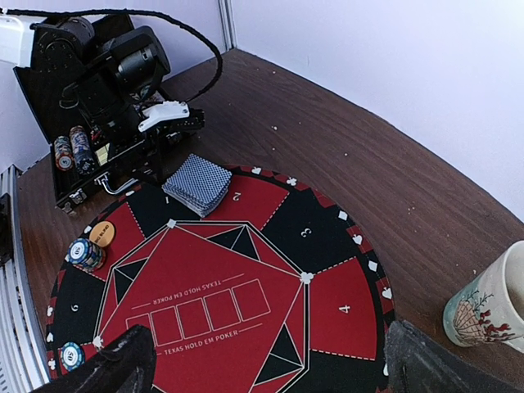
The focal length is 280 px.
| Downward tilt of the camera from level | 54° |
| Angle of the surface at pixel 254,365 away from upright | 89° |
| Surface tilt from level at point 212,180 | 7° |
